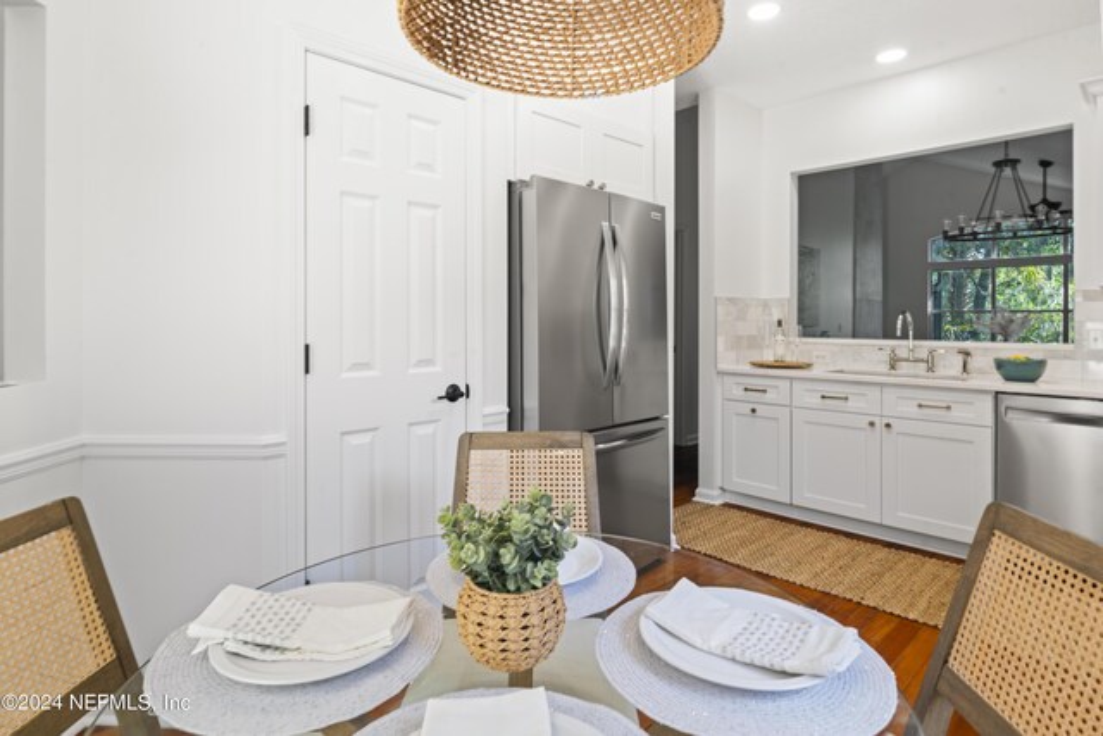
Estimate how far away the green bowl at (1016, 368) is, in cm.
317.5
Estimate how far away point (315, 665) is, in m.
0.87
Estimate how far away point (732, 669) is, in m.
0.88
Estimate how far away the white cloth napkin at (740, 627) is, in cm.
92.6
